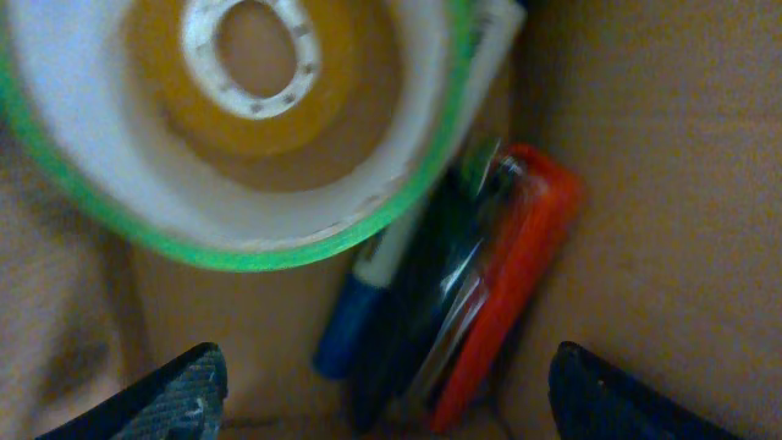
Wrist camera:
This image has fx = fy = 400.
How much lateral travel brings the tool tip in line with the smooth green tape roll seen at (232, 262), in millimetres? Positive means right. -33
